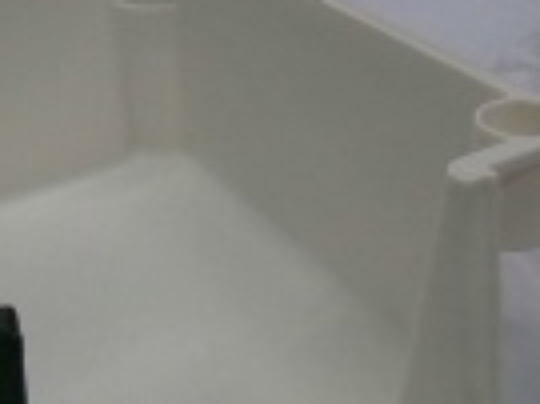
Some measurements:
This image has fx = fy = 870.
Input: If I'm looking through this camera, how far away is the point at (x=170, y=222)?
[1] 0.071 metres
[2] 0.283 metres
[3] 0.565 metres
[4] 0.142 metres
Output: [2] 0.283 metres
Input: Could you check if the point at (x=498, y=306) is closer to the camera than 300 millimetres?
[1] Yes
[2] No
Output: [1] Yes
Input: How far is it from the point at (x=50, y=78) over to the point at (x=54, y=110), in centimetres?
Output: 1.1 centimetres
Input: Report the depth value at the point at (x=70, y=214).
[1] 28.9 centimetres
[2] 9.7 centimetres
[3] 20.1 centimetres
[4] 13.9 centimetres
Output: [1] 28.9 centimetres
